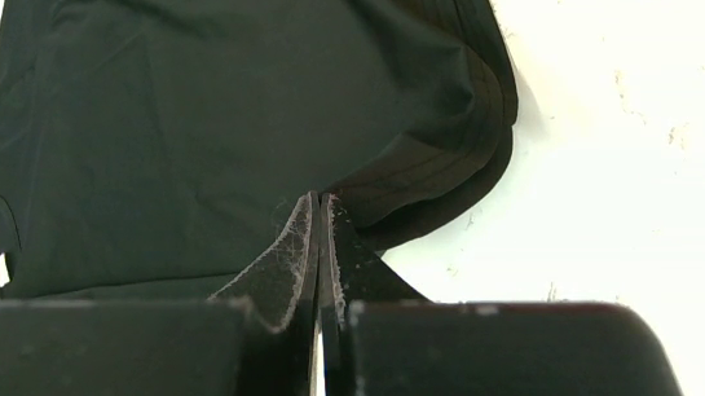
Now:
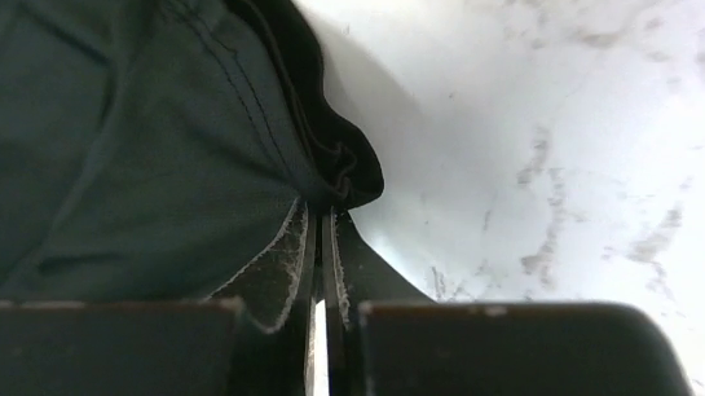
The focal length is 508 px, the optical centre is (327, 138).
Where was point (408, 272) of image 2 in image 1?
[533, 277]
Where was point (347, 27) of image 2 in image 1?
[553, 115]
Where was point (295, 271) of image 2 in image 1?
on the gripper
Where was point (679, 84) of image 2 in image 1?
out of view
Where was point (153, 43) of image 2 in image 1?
[409, 72]
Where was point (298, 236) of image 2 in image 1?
on the gripper
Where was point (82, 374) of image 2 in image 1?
on the gripper
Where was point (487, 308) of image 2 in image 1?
on the gripper
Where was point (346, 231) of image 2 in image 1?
on the gripper
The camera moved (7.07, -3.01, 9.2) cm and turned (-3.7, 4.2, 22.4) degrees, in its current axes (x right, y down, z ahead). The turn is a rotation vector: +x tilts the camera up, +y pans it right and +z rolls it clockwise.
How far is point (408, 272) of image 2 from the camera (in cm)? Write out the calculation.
Match in image 1: (533, 277)
Lens distortion: small
Without the rotation = (533, 277) rotated by (3.7, -4.2, -22.4) degrees = (519, 162)
Shift in x = 519 - 408 = 111 px
Pixels from centre = 519 - 327 = 192 px
Depth = (focal length × move right - pixels from centre × move ahead) / shift = (508 × 7.07 - 192 × 9.2) / 111 = (3591.56 - 1766.4) / 111 = 1825.16 / 111 = 16.4 cm
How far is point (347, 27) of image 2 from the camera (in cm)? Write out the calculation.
Match in image 1: (553, 115)
Lens distortion: small
Without the rotation = (553, 115) rotated by (3.7, -4.2, -22.4) degrees = (481, 8)
Shift in x = 481 - 347 = 134 px
Pixels from centre = 481 - 327 = 154 px
Depth = (focal length × move right - pixels from centre × move ahead) / shift = (508 × 7.07 - 154 × 9.2) / 134 = (3591.56 - 1416.8) / 134 = 2174.76 / 134 = 16.2 cm
